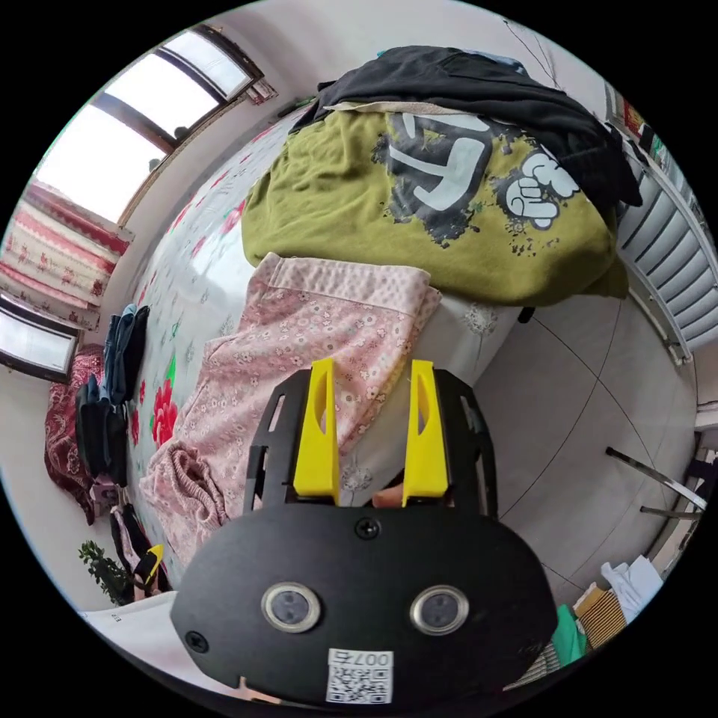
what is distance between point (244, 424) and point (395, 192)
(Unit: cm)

The distance is about 30.8 centimeters.

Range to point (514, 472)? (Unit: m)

That's 0.623 meters.

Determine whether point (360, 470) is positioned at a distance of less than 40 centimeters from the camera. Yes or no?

Yes.

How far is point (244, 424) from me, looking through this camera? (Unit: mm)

I'd say 208 millimeters.

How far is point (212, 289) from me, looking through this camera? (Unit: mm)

327 millimeters or so.

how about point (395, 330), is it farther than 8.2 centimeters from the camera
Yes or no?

Yes.

